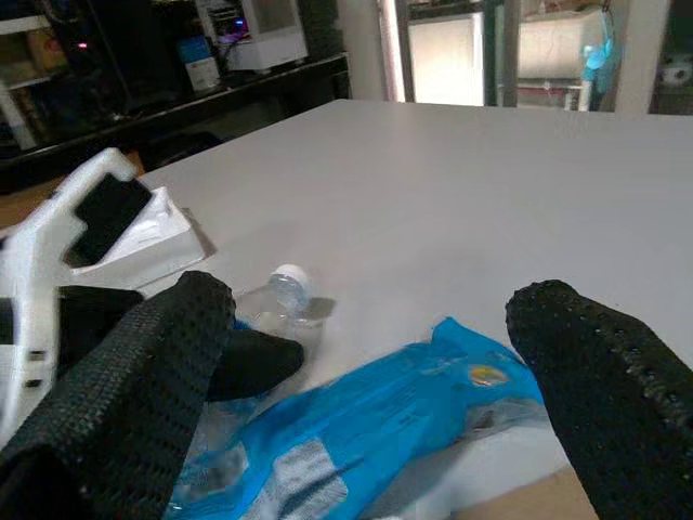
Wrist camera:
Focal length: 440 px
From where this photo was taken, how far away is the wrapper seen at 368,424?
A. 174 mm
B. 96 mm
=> A. 174 mm
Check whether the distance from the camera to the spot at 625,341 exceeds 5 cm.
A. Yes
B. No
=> A. Yes
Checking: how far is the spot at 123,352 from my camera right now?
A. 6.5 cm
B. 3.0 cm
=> A. 6.5 cm
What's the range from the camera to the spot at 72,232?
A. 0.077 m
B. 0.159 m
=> B. 0.159 m
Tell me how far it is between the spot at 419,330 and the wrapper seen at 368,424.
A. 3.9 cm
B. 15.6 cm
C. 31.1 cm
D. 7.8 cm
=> D. 7.8 cm
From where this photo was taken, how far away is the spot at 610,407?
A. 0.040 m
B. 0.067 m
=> B. 0.067 m
